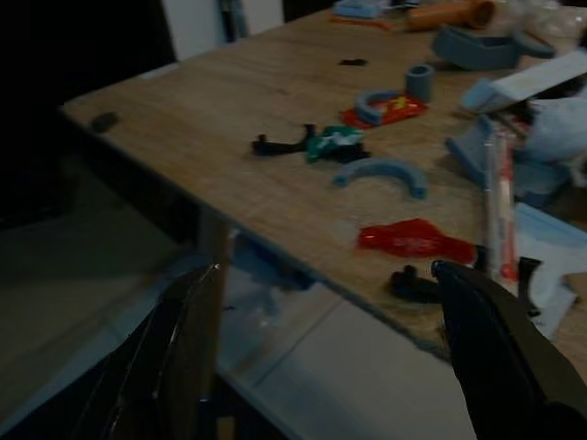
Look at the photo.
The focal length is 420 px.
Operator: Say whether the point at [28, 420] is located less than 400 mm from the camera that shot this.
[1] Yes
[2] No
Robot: 2
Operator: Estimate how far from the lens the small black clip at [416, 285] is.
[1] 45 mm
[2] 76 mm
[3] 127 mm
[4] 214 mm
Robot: 4
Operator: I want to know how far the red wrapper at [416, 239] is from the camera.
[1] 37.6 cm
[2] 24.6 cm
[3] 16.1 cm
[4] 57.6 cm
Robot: 2
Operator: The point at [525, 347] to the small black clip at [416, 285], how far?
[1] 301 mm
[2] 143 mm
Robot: 2
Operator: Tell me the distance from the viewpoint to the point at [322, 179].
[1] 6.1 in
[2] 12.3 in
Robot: 2
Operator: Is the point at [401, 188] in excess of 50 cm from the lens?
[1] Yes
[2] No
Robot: 2
